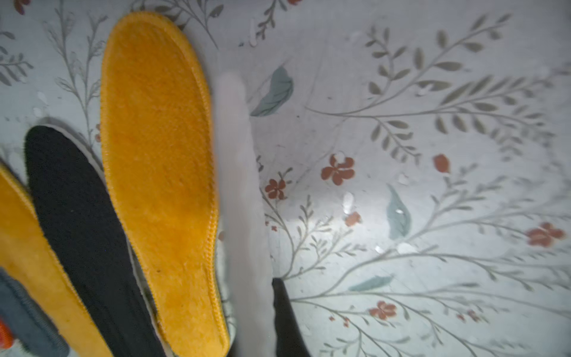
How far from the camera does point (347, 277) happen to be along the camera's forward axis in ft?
0.414

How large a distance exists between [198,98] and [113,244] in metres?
0.124

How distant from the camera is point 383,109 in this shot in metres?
0.094

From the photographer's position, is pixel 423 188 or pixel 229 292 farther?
pixel 229 292

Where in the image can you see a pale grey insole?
(244, 200)

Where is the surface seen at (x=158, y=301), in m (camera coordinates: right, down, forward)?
(-0.089, 0.092, 0.157)

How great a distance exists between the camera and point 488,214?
99mm

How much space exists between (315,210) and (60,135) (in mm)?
169

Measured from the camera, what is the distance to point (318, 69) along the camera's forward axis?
0.094 metres

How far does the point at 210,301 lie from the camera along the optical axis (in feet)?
0.487

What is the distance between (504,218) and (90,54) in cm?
23.4

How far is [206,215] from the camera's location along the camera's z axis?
126 mm

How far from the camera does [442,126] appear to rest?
9.1 centimetres

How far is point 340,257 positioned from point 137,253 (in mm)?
142

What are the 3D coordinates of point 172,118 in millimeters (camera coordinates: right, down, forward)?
(-55, -31, 112)

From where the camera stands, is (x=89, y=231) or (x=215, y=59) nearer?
(x=215, y=59)

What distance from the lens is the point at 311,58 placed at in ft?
0.306

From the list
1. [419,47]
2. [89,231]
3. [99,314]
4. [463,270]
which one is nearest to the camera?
[419,47]
